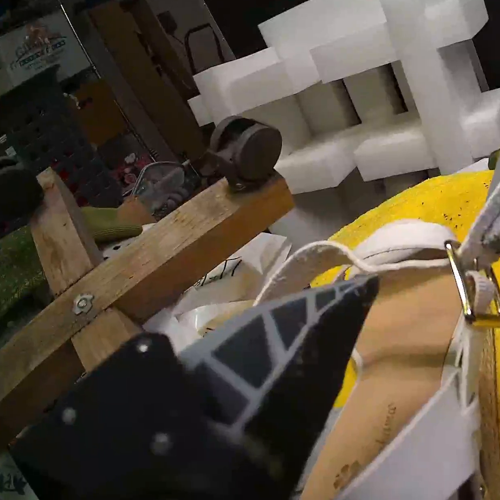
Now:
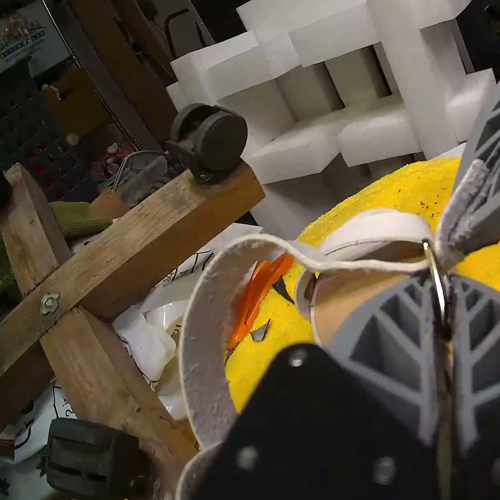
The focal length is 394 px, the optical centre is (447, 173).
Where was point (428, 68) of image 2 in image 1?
[445, 86]
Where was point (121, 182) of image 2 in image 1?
[139, 191]
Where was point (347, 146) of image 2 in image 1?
[363, 161]
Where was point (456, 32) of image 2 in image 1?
[472, 52]
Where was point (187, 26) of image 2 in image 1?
[206, 41]
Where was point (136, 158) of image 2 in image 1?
[153, 169]
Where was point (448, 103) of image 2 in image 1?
[464, 120]
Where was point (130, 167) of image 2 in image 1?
[147, 177]
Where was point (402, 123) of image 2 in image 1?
[418, 139]
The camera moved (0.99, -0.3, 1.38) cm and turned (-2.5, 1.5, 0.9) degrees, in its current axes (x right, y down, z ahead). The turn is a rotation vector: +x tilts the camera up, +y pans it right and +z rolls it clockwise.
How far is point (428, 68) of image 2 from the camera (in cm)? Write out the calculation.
Match in image 1: (445, 86)
Lens distortion: small
Without the rotation = (445, 86) rotated by (2.5, -1.5, -0.9) degrees = (433, 68)
Disparity in x = 433 − 428 = 5 px, too small to triangulate
Depth ≈ 82.4 cm
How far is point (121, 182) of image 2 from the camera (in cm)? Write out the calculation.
Match in image 1: (139, 191)
Lens distortion: too large to triangulate
Depth ≈ 129.9 cm
